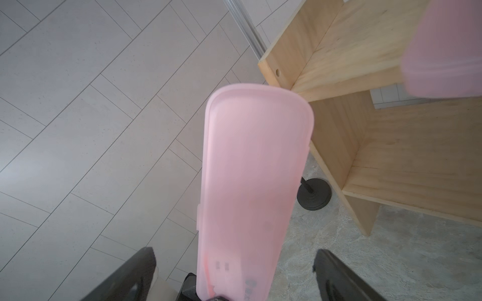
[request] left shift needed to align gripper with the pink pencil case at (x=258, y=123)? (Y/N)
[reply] N
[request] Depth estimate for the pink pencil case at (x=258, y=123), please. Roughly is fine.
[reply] Looking through the camera, the pink pencil case at (x=258, y=123) is about 5 in away.
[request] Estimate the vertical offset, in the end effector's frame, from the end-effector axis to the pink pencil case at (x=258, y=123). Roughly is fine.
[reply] To line the gripper up with the pink pencil case at (x=258, y=123) in its own frame, it must move 2 in up.
